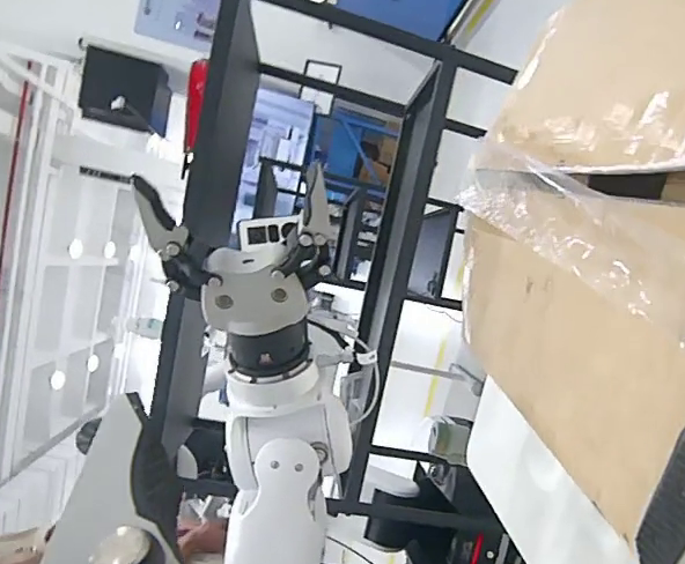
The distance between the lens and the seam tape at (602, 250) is 8.3 inches.
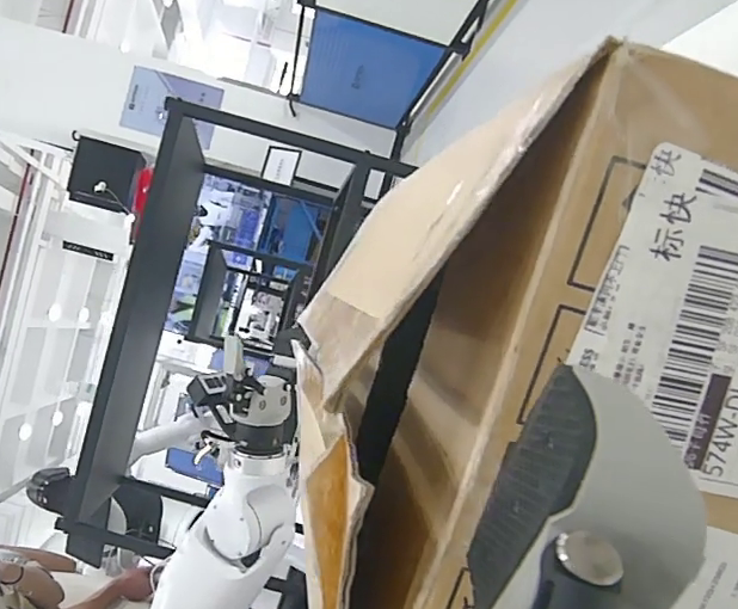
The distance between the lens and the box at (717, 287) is 7.6 inches.
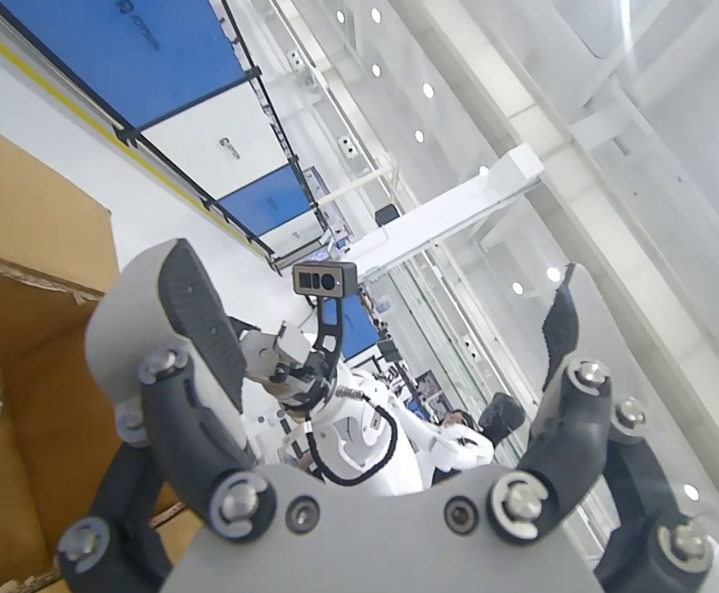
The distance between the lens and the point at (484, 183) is 332.2 inches.
